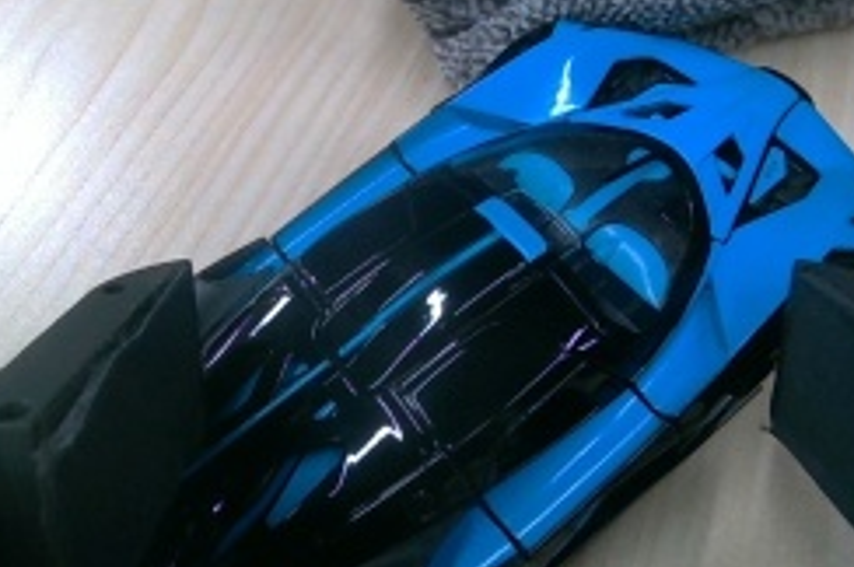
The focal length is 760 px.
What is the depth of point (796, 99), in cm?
12.4
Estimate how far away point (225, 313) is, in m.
0.107
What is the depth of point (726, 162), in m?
0.115
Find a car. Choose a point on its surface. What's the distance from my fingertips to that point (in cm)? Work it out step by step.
Where the fingertips would meet: at (481, 310), depth ≈ 11.4 cm
Car: at (491, 337), depth ≈ 9.5 cm
Forward = object depth - fingertip depth = 9.5 - 11.4 = -1.9 cm
Right of the fingertips ≈ 0.0 cm
Down from the fingertips ≈ 0.2 cm
Total distance = sqrt(forward^2 + right^2 + down^2) = sqrt((-1.9)^2 + 0.0^2 + 0.2^2) = 1.9 cm
